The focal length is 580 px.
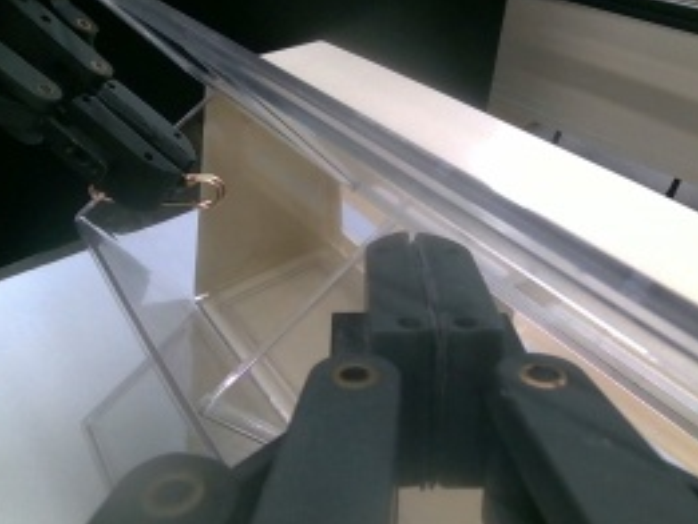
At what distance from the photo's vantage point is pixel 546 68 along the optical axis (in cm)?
165.0

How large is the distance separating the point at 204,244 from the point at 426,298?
24.4cm

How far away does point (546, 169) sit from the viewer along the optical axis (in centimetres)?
19.1

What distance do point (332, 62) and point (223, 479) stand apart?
246mm

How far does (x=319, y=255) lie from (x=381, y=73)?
0.418 feet

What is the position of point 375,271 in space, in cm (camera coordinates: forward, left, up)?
(9.7, -0.4, -0.2)

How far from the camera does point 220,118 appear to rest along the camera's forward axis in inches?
10.97

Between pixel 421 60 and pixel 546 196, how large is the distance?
1.164 metres

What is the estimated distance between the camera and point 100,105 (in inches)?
7.58

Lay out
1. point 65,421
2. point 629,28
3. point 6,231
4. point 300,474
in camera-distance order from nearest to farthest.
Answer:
point 300,474
point 65,421
point 6,231
point 629,28

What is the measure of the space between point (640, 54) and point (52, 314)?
1.453 metres

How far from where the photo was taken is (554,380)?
7.2 centimetres

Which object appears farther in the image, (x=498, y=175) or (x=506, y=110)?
(x=506, y=110)

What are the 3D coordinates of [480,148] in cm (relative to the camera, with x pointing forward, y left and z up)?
(20.4, -4.6, 4.0)

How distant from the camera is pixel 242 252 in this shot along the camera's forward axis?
33.1 cm

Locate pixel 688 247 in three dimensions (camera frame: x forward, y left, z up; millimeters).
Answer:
(156, -93, 4)

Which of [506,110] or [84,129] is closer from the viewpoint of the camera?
[84,129]

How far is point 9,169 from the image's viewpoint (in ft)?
2.726

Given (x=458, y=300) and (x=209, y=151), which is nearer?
(x=458, y=300)

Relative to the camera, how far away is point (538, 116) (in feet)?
5.760

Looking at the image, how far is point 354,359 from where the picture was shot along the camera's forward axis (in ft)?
0.240

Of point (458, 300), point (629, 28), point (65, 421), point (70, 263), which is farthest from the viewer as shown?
point (629, 28)

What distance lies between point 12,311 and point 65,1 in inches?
15.13
